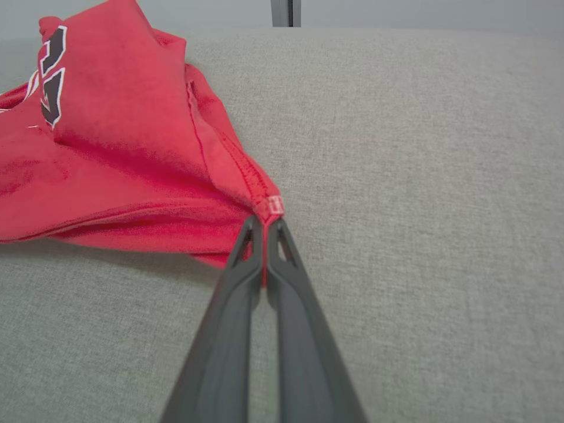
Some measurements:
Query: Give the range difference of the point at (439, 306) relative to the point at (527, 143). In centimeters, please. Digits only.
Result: -5.8
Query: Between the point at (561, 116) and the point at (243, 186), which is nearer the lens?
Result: point at (243, 186)
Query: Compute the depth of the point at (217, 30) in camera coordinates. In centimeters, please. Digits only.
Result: 35.6
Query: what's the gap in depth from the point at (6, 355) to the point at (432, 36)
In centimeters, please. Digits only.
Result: 17.3
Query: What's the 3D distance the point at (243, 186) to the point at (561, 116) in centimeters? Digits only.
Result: 25.4
